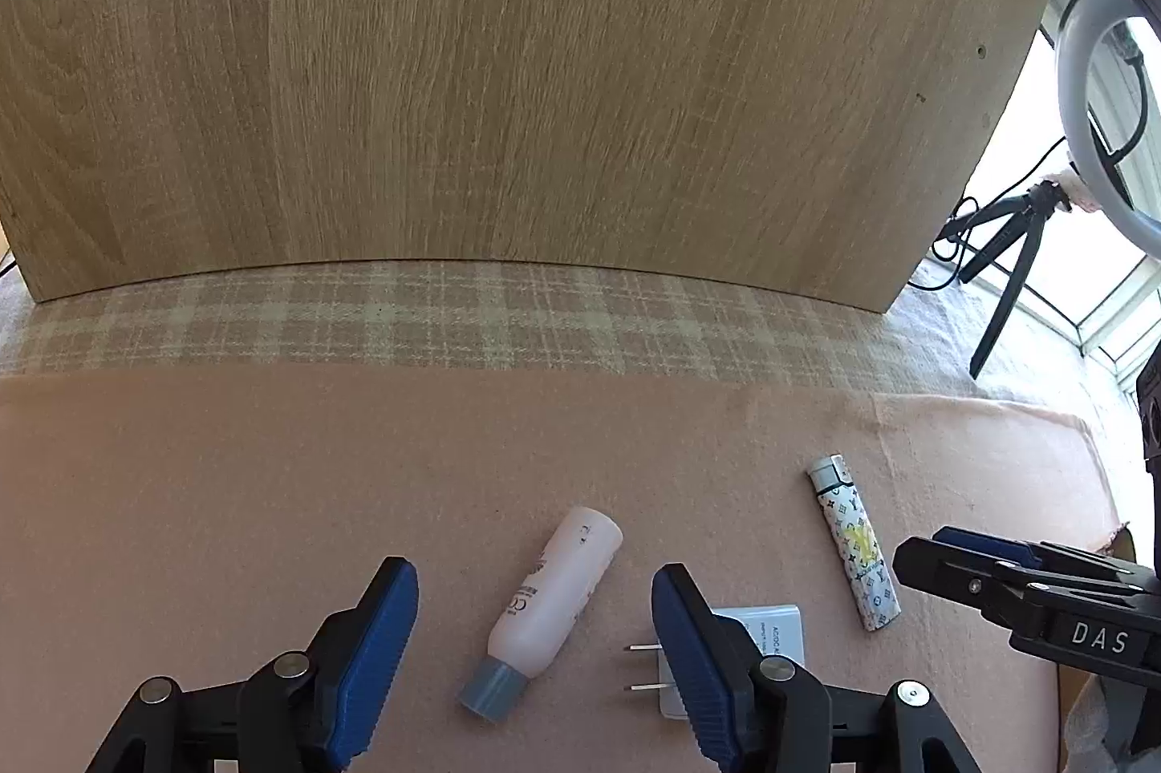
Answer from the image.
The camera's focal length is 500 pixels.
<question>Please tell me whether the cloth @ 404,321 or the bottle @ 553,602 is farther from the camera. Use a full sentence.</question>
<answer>In terms of distance to the camera, between the cloth @ 404,321 and the bottle @ 553,602 the larger belongs to the cloth.</answer>
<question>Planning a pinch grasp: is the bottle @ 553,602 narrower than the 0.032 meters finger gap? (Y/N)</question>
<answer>Y.</answer>
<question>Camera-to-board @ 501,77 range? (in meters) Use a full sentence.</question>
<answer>Looking through the camera, the board @ 501,77 is about 0.150 meters away.</answer>
